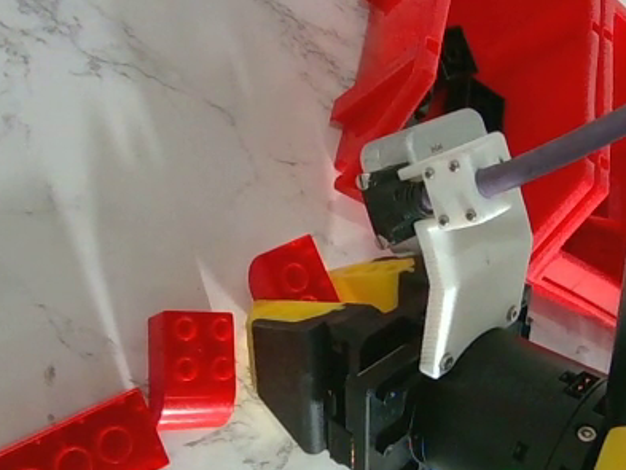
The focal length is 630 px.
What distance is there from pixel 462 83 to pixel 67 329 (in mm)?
266

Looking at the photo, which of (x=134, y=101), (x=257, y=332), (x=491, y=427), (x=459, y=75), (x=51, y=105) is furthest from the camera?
(x=459, y=75)

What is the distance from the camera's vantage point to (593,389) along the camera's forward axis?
0.609 ft

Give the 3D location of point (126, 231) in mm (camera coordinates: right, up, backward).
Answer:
(-81, 1, -266)

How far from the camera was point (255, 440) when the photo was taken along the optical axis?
27.4 centimetres

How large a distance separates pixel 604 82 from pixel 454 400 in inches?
9.46

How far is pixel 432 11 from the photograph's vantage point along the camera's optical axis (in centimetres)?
30.0

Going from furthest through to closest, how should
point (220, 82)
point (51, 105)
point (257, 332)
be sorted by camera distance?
point (220, 82) > point (51, 105) > point (257, 332)

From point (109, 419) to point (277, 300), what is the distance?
0.087m

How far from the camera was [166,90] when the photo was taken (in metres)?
0.296

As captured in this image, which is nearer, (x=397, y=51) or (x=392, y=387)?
(x=392, y=387)

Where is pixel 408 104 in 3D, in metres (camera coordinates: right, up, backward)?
(0.043, 0.059, -0.288)

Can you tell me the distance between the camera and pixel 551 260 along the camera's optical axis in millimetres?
352

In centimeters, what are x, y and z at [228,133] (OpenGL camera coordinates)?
(-4.2, 5.0, -30.9)

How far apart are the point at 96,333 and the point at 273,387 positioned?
0.247ft

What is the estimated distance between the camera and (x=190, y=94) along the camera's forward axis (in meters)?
0.303

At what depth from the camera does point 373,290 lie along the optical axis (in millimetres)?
270

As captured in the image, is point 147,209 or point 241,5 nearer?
point 147,209

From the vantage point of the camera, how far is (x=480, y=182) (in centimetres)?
18.2

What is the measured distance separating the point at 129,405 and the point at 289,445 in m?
0.087

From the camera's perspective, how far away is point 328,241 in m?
0.326

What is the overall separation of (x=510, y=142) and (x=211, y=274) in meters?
0.212

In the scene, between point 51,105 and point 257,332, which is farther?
point 51,105
